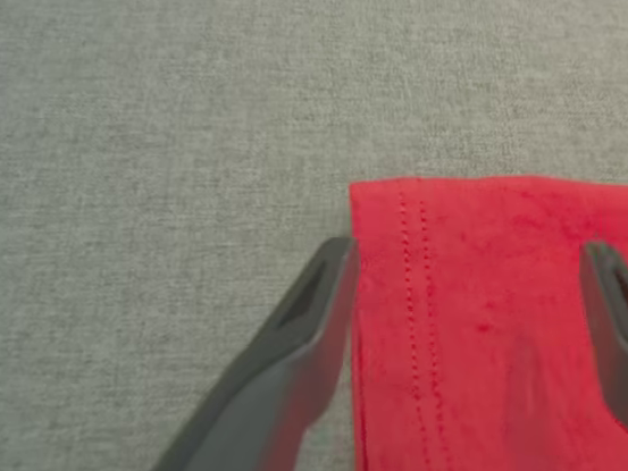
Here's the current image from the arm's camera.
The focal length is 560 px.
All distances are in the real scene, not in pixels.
The distance separating the point at (595, 30) and the point at (482, 413) is roughly 14.5 cm.
The depth of the hem at (407, 313) is 13.7 cm.
From the lens, the point at (595, 30) is about 18.2 cm away.
Of the point at (426, 457) and the point at (304, 176), the camera is closer to the point at (426, 457).
As the crow flies, the point at (244, 15) to the hem at (407, 313) is 11.6 cm.
The z-distance from the camera to the point at (482, 413) is 12.3 cm.
